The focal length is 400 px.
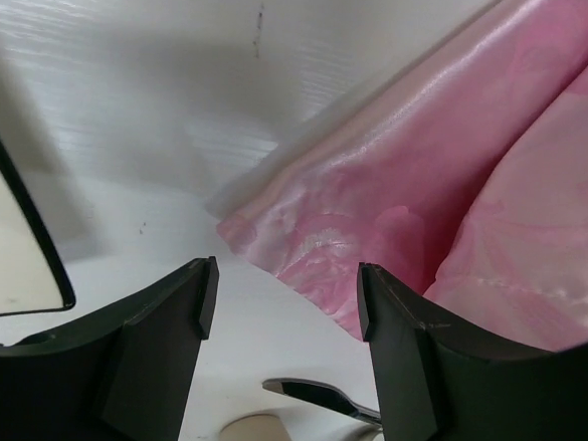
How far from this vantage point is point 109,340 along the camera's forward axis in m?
0.075

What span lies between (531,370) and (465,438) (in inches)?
1.04

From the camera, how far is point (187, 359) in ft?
0.404

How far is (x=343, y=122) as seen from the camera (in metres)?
0.152

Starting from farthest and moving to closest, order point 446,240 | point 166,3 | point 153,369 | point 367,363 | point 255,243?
1. point 367,363
2. point 446,240
3. point 255,243
4. point 166,3
5. point 153,369

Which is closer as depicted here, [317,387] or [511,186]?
[511,186]

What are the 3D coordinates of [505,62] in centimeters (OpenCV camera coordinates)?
(8.2, -6.1, 15.1)

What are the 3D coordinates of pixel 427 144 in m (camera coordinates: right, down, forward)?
(0.057, -0.032, 0.166)

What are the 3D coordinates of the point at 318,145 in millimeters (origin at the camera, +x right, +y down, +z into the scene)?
(10, -29, 155)

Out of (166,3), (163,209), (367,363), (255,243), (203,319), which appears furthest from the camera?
(367,363)

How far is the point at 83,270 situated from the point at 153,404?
0.327ft

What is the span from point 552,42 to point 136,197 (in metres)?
0.172

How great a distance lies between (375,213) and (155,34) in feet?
0.383

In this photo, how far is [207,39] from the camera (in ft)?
0.414

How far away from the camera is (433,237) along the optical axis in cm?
20.5

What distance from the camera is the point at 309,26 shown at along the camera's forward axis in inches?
5.13

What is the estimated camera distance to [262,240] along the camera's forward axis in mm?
181

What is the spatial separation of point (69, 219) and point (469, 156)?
171 millimetres

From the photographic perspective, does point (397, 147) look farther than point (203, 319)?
Yes

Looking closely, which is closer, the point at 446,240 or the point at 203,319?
the point at 203,319

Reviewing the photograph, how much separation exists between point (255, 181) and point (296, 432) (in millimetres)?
276

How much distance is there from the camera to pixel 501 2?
136 mm

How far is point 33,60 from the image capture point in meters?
0.119
